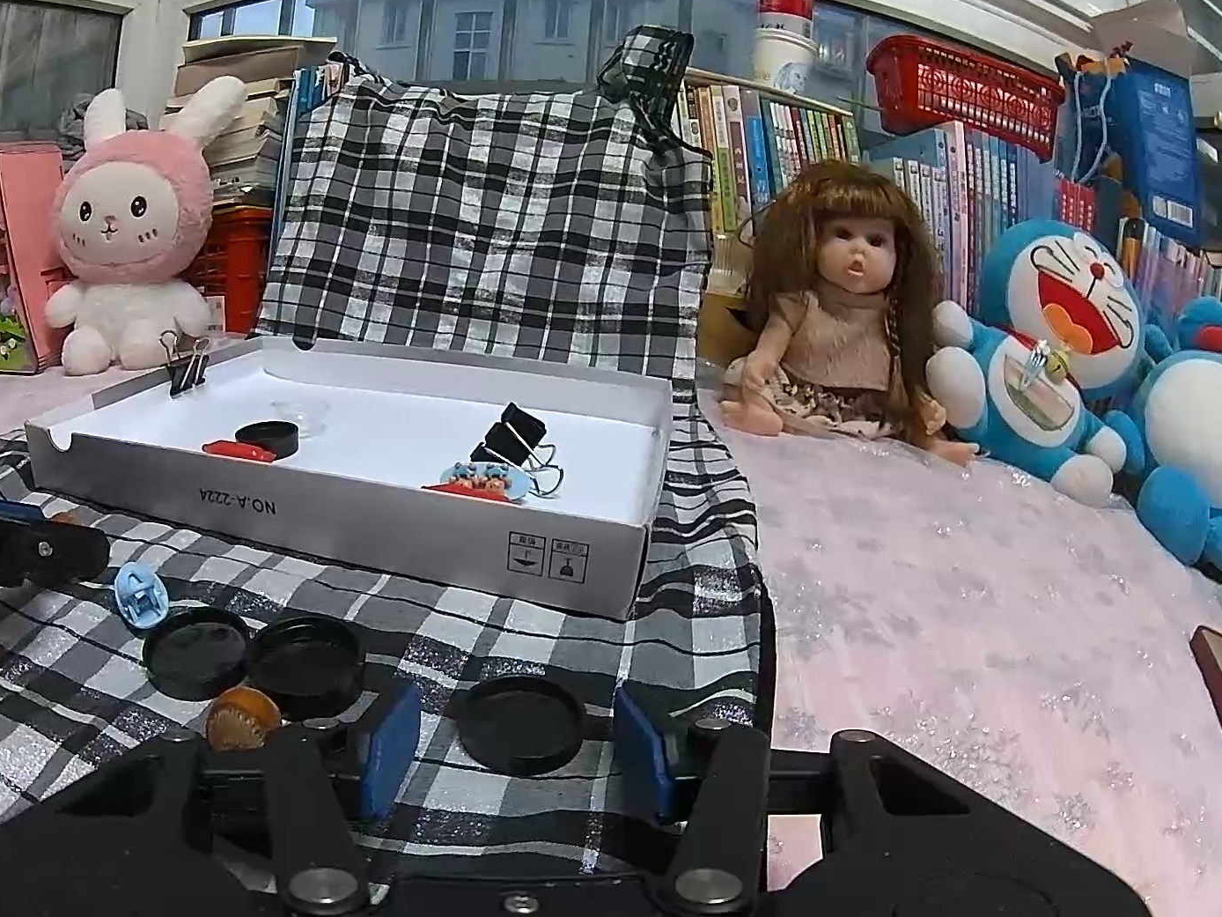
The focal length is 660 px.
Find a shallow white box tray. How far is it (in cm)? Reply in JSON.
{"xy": [399, 411], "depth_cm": 39.9}
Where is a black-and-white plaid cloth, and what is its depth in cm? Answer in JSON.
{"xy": [3, 706], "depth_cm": 14.3}
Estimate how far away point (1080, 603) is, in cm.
24.7
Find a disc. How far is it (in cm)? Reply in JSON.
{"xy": [521, 726], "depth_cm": 16.8}
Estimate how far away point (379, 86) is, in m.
0.512
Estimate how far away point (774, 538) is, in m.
0.292
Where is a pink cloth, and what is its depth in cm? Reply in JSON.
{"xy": [981, 618], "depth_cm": 23.5}
